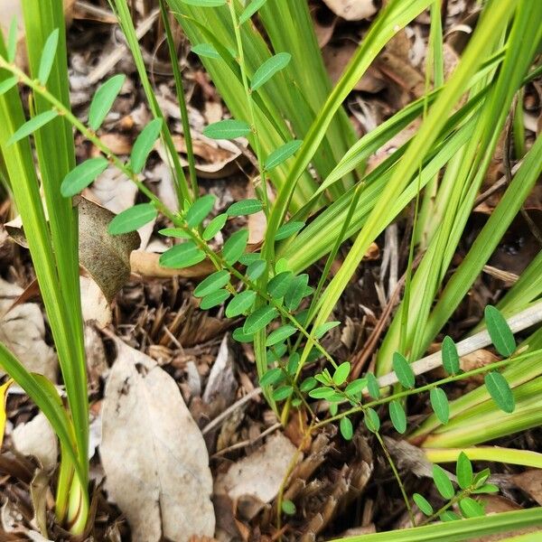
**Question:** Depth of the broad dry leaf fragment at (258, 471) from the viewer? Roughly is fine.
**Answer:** Estimated at 0.37 metres.

